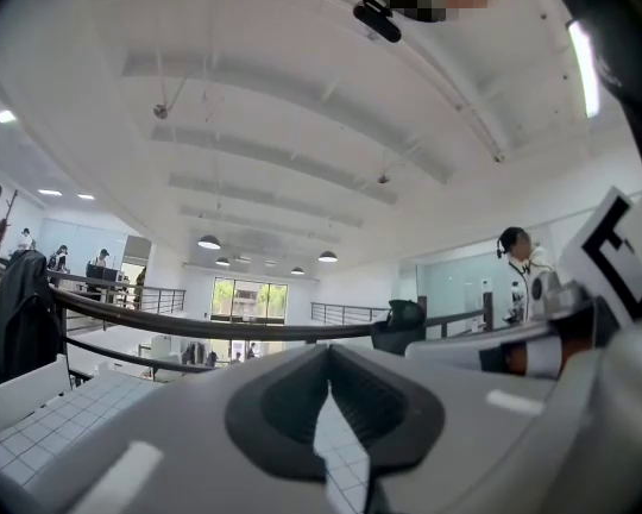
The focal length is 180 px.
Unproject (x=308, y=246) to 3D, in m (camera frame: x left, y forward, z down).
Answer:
(0.460, 6.587, -0.373)

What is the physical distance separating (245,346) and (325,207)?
203.67 inches

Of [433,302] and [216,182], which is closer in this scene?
[216,182]

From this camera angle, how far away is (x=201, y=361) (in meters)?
4.86

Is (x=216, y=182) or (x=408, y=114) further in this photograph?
(x=216, y=182)

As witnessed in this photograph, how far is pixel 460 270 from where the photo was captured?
14.315 feet

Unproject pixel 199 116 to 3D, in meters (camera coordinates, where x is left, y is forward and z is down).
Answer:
(1.948, 2.104, -2.249)

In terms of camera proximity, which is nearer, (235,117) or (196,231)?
(235,117)

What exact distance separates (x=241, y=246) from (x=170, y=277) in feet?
8.23

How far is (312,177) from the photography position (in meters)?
3.69

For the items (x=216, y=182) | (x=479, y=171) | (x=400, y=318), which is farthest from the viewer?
(x=216, y=182)

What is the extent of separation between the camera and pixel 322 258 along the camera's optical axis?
4.87 meters

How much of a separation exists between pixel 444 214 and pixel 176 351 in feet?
27.86

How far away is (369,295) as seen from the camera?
498.6cm

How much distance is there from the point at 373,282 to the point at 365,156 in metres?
3.35

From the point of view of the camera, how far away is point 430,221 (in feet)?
11.95

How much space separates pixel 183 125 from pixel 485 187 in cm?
571.4

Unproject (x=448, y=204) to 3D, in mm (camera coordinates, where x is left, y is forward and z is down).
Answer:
(-2774, 3337, -1155)

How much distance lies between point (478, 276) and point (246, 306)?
7112 mm

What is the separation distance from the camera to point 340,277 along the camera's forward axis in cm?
592.1

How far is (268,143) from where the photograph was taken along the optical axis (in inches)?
112.03

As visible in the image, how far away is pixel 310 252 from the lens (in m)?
6.76

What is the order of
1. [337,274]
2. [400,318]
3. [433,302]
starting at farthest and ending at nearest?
[337,274]
[433,302]
[400,318]
